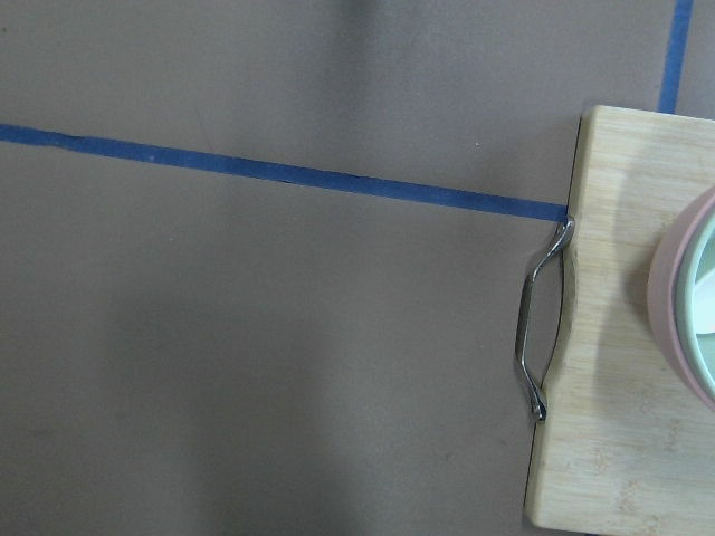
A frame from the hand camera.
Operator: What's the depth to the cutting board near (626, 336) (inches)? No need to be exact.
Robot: Somewhere near 11 inches.
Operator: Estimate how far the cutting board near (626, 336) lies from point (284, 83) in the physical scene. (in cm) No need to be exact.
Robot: About 24 centimetres, straight-line.
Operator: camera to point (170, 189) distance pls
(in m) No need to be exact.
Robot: 0.30 metres.
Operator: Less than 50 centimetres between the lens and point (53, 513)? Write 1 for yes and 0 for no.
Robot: 1
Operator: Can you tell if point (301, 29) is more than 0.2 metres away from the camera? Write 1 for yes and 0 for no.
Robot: 1
